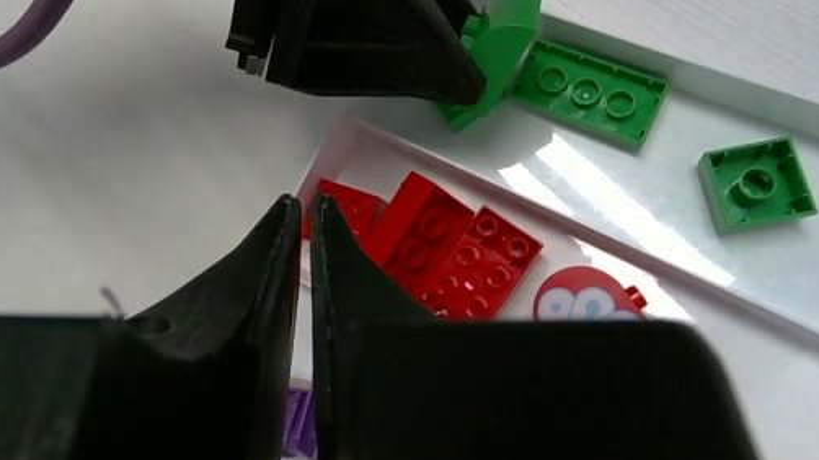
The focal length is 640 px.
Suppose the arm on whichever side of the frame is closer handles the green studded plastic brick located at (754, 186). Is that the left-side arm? no
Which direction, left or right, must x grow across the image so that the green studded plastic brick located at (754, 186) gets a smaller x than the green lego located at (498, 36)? left
